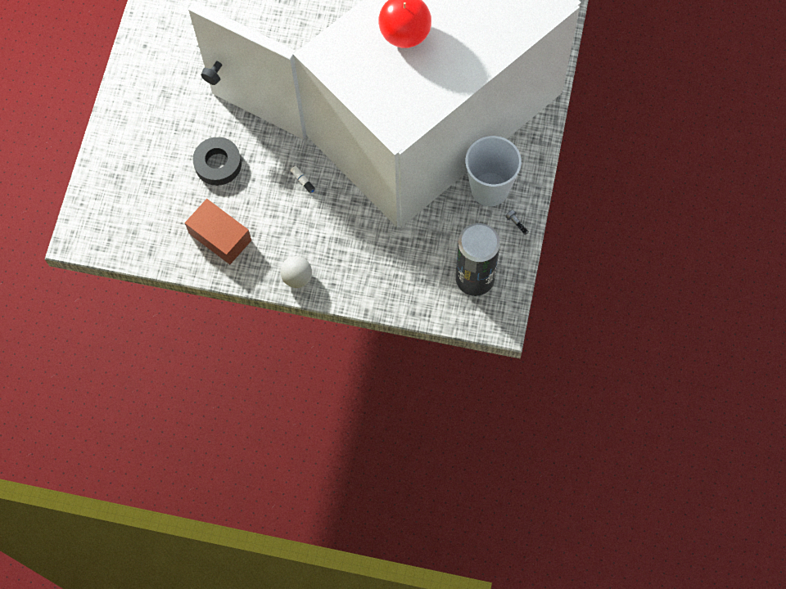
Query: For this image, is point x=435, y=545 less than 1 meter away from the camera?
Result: no
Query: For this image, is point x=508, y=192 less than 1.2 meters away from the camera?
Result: no
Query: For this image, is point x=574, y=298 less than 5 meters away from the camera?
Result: yes
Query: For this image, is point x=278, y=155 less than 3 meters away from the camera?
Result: yes
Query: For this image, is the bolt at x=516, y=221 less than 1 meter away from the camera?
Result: no
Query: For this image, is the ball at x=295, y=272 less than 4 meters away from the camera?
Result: yes
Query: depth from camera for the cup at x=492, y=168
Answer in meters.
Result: 1.91 meters
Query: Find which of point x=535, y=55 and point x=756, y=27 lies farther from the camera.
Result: point x=756, y=27
